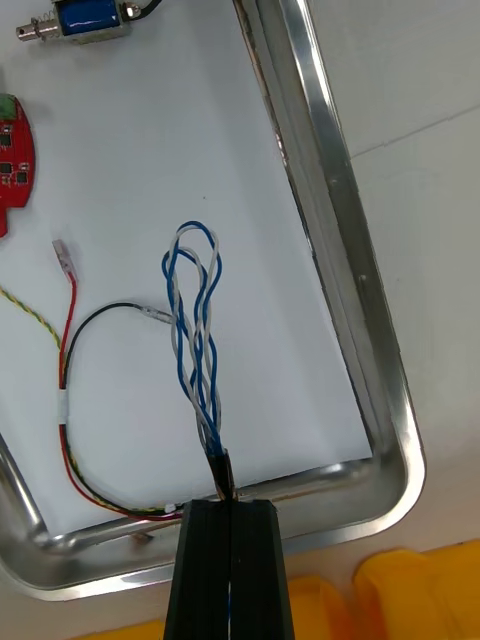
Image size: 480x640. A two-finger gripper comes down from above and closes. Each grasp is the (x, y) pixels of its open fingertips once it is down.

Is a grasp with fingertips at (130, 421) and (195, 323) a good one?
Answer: No

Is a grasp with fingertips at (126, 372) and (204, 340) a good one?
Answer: No

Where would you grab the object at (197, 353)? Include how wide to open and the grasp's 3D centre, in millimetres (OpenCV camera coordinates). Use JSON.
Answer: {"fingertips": [[190, 455], [274, 434]], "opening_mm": 33, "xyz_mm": [0, 47, 147]}

